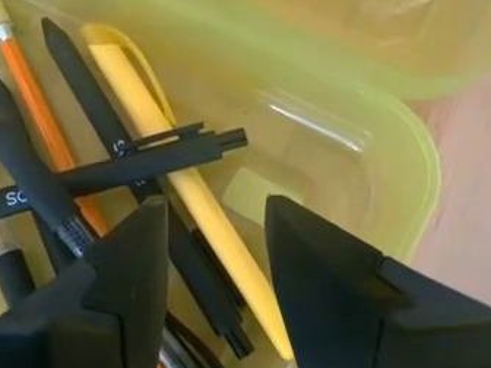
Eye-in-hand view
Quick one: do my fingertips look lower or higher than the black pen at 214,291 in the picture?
Higher.
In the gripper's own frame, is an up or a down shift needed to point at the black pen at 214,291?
Down.
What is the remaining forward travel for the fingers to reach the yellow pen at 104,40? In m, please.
0.085 metres.
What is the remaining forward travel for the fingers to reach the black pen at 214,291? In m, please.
0.029 metres.
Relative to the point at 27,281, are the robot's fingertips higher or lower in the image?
Higher.
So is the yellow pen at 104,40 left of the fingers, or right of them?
Left.
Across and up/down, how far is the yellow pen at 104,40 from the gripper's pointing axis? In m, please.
0.037 metres left / 0.030 metres up.
